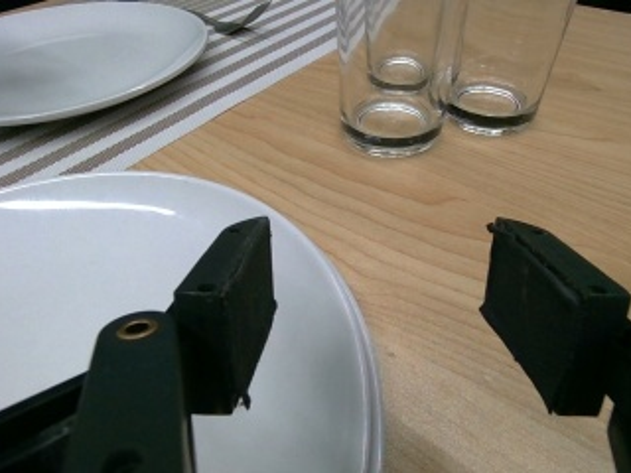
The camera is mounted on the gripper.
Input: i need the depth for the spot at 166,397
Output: 5.5 cm
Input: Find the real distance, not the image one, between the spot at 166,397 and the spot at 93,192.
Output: 15.4 cm
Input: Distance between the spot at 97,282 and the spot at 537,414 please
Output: 16.1 cm
